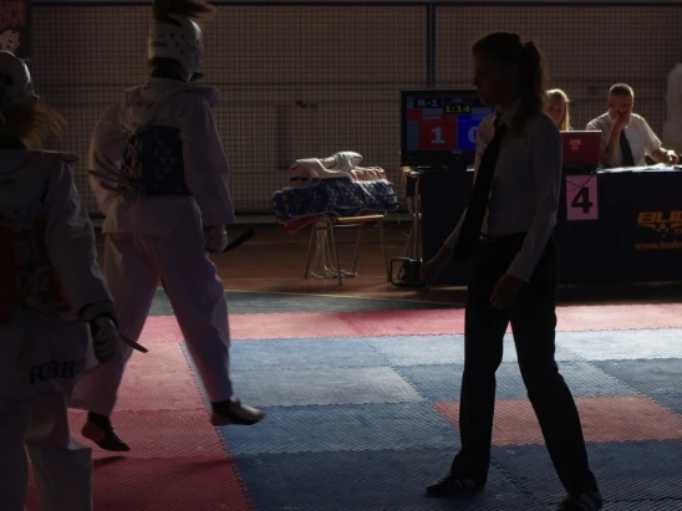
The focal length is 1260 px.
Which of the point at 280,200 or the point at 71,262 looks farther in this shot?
the point at 280,200

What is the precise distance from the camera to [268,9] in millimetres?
14042

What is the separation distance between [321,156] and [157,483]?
991 cm

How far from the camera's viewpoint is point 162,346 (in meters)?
7.39

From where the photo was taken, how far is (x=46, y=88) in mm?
13769

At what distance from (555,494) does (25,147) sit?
2.22 meters

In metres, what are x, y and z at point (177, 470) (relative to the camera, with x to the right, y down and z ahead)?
(-0.62, 0.82, 4.79)

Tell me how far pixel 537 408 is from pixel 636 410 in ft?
5.58

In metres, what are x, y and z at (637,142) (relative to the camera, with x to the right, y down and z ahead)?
(2.47, -0.94, 10.47)

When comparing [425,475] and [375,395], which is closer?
[425,475]

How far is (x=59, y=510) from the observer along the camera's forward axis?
3491 millimetres

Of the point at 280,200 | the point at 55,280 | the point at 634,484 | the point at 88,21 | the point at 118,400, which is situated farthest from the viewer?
the point at 88,21

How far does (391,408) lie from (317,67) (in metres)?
8.97

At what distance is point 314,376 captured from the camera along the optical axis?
6.50m

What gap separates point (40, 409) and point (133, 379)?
307 centimetres

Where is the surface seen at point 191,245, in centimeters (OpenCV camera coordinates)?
(-58, -4, 494)

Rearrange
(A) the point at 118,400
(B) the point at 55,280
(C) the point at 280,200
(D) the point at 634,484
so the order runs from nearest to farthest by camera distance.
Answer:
1. (B) the point at 55,280
2. (D) the point at 634,484
3. (A) the point at 118,400
4. (C) the point at 280,200

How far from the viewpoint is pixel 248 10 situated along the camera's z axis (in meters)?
14.1

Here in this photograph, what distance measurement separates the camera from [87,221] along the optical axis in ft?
11.0

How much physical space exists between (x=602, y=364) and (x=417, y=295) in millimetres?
2988

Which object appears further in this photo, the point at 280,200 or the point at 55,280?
the point at 280,200

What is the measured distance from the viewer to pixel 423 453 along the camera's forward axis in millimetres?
4988

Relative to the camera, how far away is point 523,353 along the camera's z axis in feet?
13.5
